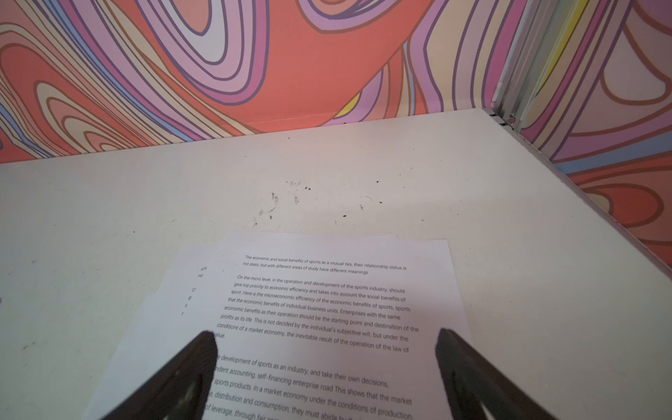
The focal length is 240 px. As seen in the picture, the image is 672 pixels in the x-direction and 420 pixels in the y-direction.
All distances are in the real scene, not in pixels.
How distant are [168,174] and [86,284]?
6.44 inches

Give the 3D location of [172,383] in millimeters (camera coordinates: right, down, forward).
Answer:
(-45, 48, 69)

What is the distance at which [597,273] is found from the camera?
172 mm

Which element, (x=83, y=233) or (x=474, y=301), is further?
(x=83, y=233)

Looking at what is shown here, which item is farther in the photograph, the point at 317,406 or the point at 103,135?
the point at 103,135

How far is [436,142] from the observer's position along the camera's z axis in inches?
12.49

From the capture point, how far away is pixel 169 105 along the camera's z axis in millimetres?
397

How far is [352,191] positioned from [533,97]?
11.68 inches

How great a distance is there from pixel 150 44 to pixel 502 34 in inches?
19.45

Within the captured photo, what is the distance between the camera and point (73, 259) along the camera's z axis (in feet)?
0.814

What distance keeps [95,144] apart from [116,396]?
477 millimetres

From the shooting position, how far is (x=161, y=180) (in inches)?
13.00

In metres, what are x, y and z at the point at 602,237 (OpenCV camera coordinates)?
(0.226, 0.022, 0.192)

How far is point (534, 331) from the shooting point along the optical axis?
0.500 feet

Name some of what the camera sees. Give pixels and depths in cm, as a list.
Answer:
- files (328, 301): 18.3 cm

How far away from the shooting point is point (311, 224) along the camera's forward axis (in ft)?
0.790

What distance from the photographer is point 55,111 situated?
0.412 meters

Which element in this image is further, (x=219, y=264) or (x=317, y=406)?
(x=219, y=264)
